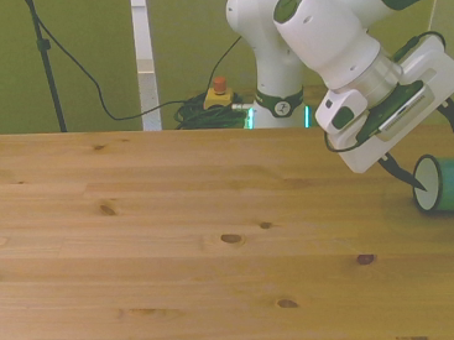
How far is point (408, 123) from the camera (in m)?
0.666
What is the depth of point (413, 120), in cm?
66.5
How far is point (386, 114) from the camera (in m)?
0.663
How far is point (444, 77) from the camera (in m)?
0.643
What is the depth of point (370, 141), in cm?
67.4
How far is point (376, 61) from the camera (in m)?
0.610
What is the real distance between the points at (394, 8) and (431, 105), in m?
0.142
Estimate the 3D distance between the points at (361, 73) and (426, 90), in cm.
10.7
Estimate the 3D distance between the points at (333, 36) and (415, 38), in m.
0.127
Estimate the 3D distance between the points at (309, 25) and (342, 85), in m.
0.095
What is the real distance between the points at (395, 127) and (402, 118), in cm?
1.6
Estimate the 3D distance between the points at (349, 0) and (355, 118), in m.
0.153
